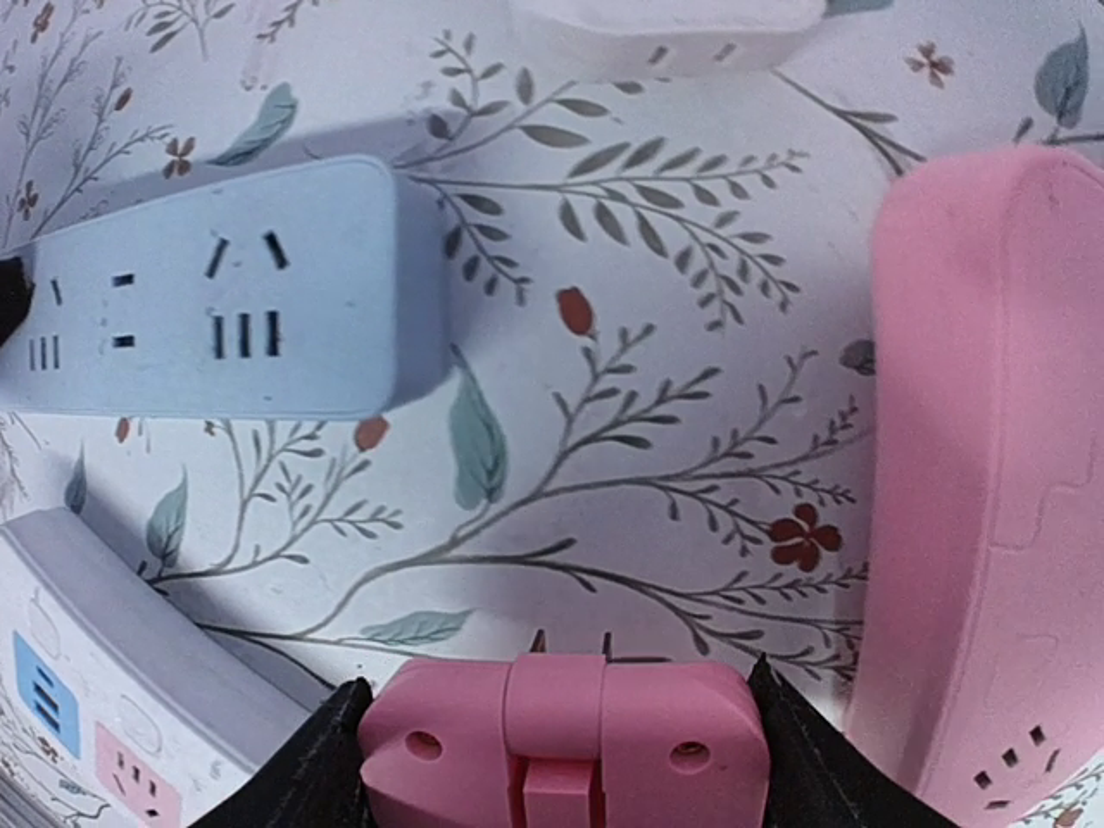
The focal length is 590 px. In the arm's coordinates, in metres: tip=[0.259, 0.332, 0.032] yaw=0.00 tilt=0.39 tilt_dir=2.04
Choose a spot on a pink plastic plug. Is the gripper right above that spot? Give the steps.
Pink plastic plug: pixel (561, 751)
Going straight down, the gripper lands at: (562, 711)
Gap right in the picture ≈ 0.002 m
Gap up in the picture ≈ 0.005 m (measured parallel to the ground, though from here the point appears below the landing spot)
Picture right, in the arm's axes = (cos(yaw), sin(yaw)) = (cos(0.00), sin(0.00)) = (1.000, 0.000)
Picture up, in the arm's axes = (-sin(yaw), cos(yaw)) = (0.000, 1.000)
Move = gap right × picture right + gap up × picture up = 0.002 × (1.000, 0.000) + 0.005 × (0.000, 1.000) = (0.002, 0.005) m
Goal = tip + move = (0.259, 0.332) + (0.002, 0.005) = (0.261, 0.337) m
Length of the move = √(0.002² + 0.005²) = 0.005 m
Lined up (within 0.02 m)? 0.005 < 0.02, so yes
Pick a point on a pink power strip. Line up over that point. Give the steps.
Pink power strip: pixel (992, 483)
Going straight down, the gripper lands at: (562, 711)
Gap right in the picture ≈ 0.058 m
Gap up in the picture ≈ 0.046 m
Picture right, in the arm's axes = (cos(yaw), sin(yaw)) = (cos(0.00), sin(0.00)) = (1.000, 0.000)
Picture up, in the arm's axes = (-sin(yaw), cos(yaw)) = (0.000, 1.000)
Move = gap right × picture right + gap up × picture up = 0.058 × (1.000, 0.000) + 0.046 × (0.000, 1.000) = (0.058, 0.046) m
Goal = tip + move = (0.259, 0.332) + (0.058, 0.046) = (0.317, 0.378) m
Length of the move = √(0.058² + 0.046²) = 0.074 m
Lined up before moving (within 0.02 m)? 0.074 ≥ 0.02, so no
